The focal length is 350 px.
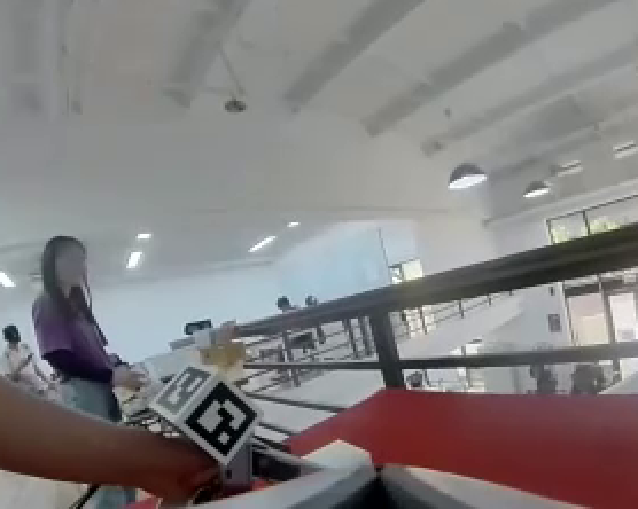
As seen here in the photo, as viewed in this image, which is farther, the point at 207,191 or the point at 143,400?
the point at 207,191

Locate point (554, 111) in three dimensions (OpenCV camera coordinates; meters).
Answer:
(3.971, -2.625, 5.009)

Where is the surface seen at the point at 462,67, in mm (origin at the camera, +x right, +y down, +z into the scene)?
(1888, -2641, 4270)

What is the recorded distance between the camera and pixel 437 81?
181.56 inches

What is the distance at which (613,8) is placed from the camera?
9.149 ft

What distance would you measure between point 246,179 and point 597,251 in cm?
441.8

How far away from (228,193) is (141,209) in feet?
3.550

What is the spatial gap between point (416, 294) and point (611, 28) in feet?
16.847

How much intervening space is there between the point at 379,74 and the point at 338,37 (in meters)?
0.948

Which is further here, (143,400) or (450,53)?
(450,53)

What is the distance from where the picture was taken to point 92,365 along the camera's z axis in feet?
4.776

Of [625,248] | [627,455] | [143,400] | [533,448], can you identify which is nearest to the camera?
[627,455]

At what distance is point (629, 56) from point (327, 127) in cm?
462.5

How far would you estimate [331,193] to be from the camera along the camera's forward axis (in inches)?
203.39

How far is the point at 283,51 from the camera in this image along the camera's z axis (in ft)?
12.245

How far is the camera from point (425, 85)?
477.3 cm

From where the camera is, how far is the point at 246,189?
457.3 centimetres

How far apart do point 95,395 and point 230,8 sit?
3172 mm

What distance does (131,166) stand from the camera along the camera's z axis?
3.859 m

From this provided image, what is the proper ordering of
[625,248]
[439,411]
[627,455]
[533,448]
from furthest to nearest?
1. [439,411]
2. [625,248]
3. [533,448]
4. [627,455]

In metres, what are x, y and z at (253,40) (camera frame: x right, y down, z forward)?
(-0.747, -2.301, 3.492)

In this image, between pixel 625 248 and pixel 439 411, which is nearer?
pixel 625 248

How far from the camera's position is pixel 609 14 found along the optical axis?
114.85 inches
